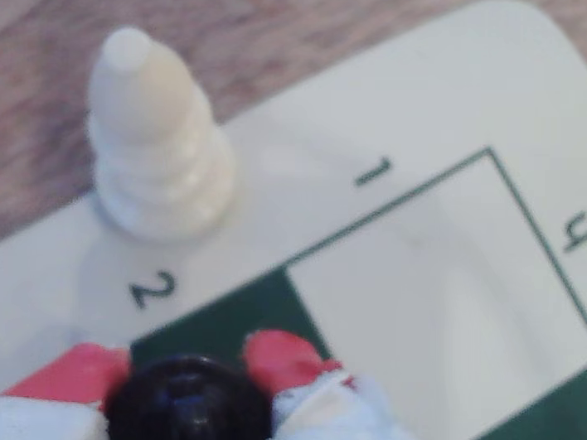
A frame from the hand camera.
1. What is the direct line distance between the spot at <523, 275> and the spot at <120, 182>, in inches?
2.5 inches or so.
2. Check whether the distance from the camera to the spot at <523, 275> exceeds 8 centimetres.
Yep
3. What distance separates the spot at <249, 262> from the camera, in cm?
15.3 centimetres, roughly.
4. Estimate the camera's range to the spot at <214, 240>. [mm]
The depth is 154 millimetres.
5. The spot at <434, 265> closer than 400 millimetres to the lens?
Yep
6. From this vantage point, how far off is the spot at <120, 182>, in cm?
About 14.3 centimetres from the camera.
